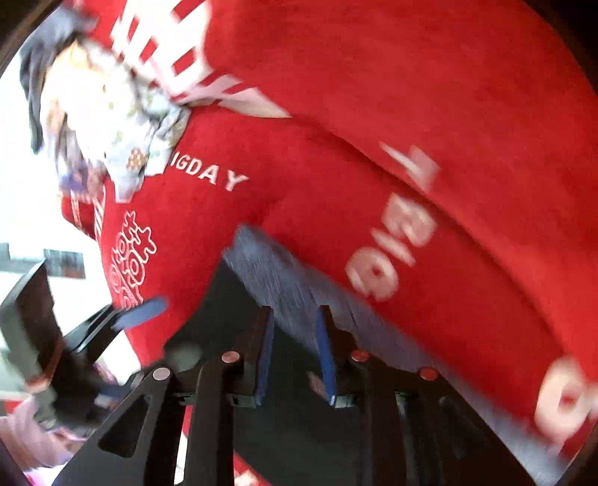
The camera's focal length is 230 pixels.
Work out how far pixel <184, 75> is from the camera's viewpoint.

0.190 meters

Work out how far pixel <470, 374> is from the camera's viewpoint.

0.109 meters

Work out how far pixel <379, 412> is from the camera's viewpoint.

0.053 meters

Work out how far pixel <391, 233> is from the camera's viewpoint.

0.157 meters

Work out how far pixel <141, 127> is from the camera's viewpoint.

0.290 meters

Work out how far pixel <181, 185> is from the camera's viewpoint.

0.285 meters

